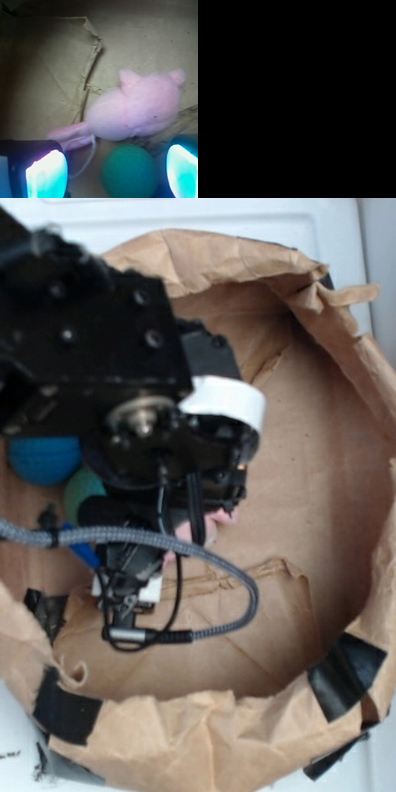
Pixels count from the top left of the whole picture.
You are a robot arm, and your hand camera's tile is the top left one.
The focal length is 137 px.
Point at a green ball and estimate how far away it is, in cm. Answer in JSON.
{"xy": [127, 171], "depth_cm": 8.3}
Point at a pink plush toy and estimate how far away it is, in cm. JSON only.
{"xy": [136, 109], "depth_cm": 7.9}
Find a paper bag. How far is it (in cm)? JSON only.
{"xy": [45, 61], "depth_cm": 12.1}
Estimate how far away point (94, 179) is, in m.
0.111
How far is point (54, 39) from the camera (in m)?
0.120
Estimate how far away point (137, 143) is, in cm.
10.5
